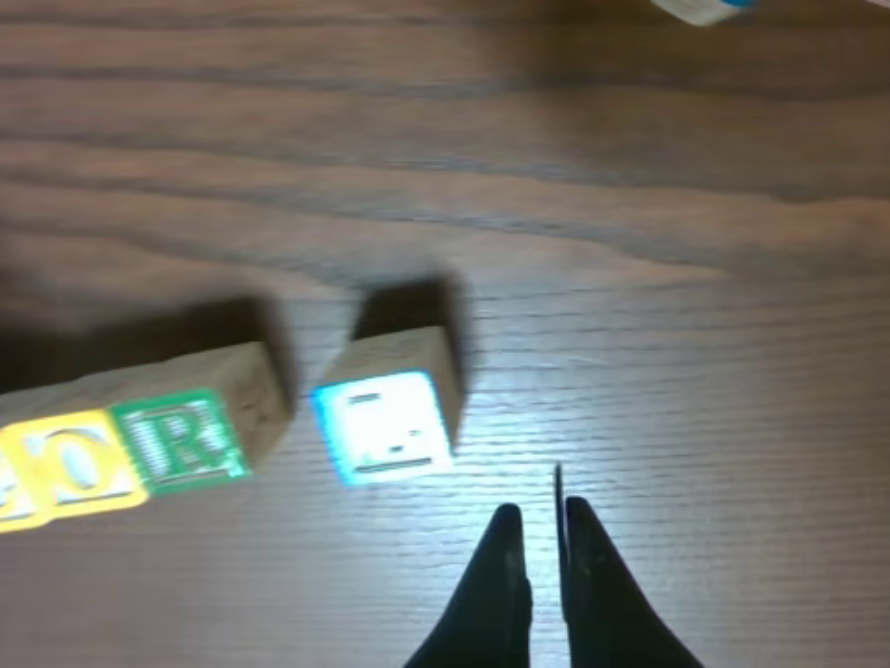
**Question:** Which edge of the photo, right or left, is the yellow block located at (73, 444) farther from?
**Answer:** right

**Question:** Nudging the yellow block located at (73, 444) so it sits nearer the image's vertical centre line means moving it which way, left or right?
**Answer:** right

